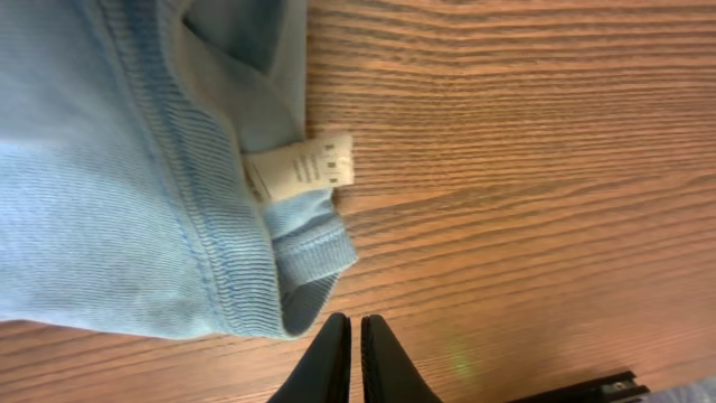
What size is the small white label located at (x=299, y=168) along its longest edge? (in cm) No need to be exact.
4
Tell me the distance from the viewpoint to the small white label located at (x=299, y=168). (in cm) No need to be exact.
13
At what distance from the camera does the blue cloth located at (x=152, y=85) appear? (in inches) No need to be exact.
4
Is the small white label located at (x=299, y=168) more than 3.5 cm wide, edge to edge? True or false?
false
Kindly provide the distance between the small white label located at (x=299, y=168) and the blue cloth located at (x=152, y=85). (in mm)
50
